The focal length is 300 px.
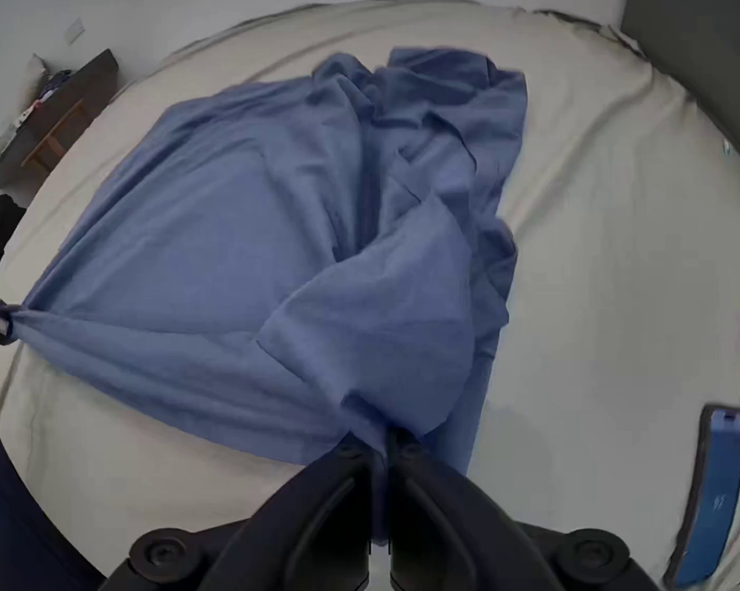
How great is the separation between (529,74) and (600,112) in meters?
0.12

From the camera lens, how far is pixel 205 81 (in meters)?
0.47

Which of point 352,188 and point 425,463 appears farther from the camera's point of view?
point 352,188

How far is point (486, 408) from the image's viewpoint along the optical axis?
15.4 cm

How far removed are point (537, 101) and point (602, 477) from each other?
391mm

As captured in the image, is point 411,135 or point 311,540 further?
point 411,135

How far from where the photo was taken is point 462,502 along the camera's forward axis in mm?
60

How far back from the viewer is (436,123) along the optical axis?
25.0 cm

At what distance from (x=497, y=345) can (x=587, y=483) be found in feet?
0.35

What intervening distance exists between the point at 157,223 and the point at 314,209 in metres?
0.17

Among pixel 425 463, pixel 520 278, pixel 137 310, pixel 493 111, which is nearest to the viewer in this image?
pixel 425 463

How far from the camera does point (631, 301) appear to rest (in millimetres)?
164

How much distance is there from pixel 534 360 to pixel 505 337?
2.3 cm

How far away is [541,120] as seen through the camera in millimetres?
259

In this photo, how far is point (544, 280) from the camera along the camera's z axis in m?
0.18

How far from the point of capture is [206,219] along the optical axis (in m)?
0.25

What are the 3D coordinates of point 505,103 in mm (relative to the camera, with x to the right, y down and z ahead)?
(144, -210, 258)

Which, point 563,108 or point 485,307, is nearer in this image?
point 485,307

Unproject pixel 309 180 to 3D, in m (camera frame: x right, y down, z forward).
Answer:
(-0.050, -0.095, 0.233)

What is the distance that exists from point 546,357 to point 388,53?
1.610ft

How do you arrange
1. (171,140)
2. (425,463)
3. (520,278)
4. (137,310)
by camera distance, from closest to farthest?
(425,463)
(520,278)
(137,310)
(171,140)

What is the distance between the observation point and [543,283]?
0.18 m

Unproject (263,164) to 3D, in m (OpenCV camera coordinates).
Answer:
(-0.105, -0.129, 0.264)
